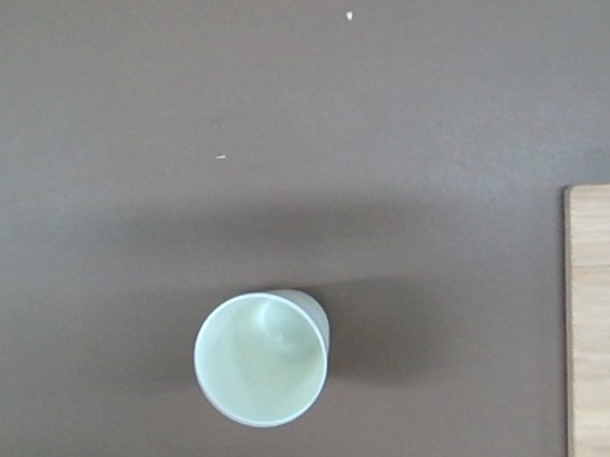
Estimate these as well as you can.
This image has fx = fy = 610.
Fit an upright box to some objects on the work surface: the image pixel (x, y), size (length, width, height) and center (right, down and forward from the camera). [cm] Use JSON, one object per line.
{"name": "white cup", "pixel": [280, 404], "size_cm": [7.7, 7.3, 7.3], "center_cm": [-1.8, 7.5, 38.3]}

